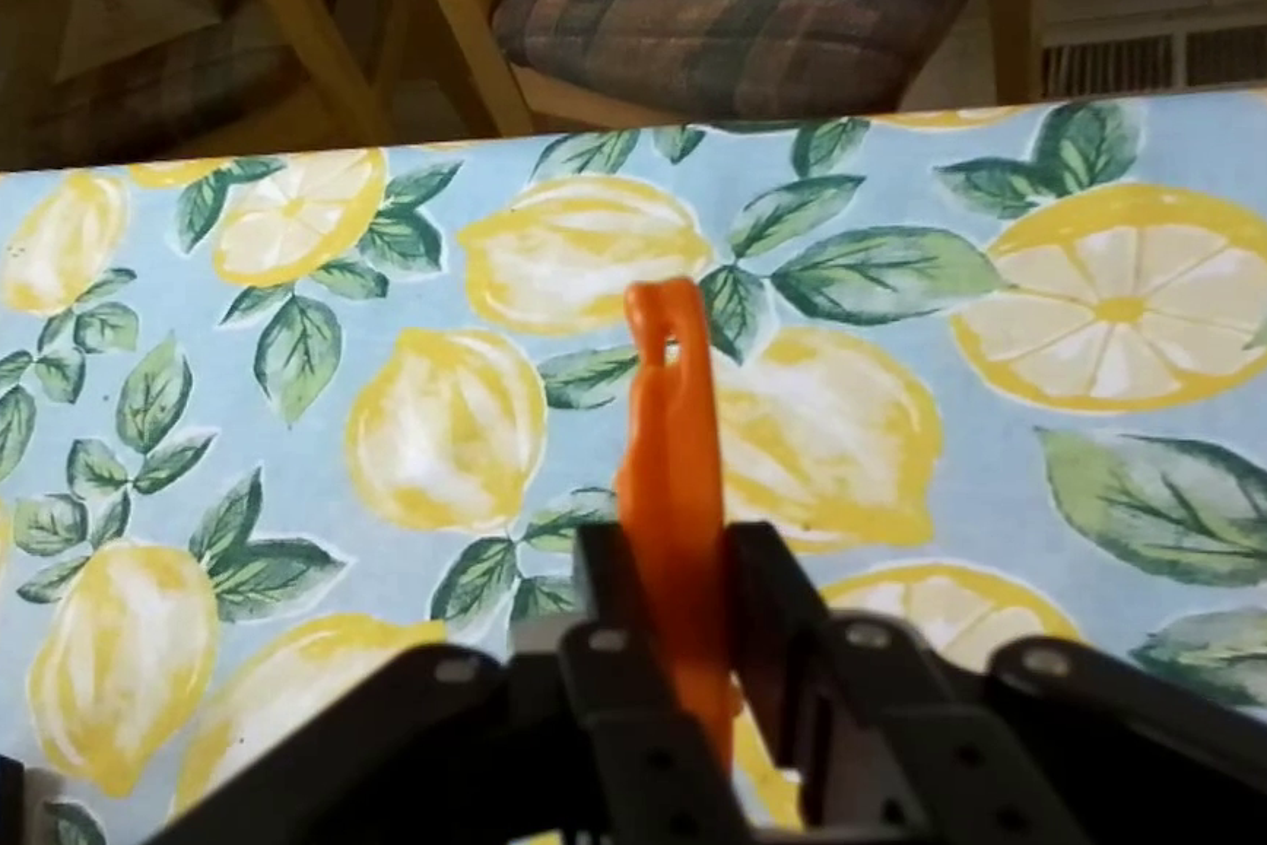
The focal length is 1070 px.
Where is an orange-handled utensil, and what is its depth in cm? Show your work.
Position in the image: (676, 470)
Edges: (622, 530), (724, 523)
Span in the image = √((724 − 622)² + (530 − 523)²) = 102 px
Real span ≈ 1.6 cm
Distance from the camera = focal length × real span / span in the image = 1070 × 1.6 / 102 = 16.8 cm
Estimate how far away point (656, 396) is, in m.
0.168
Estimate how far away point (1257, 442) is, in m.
0.247
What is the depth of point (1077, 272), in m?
0.288
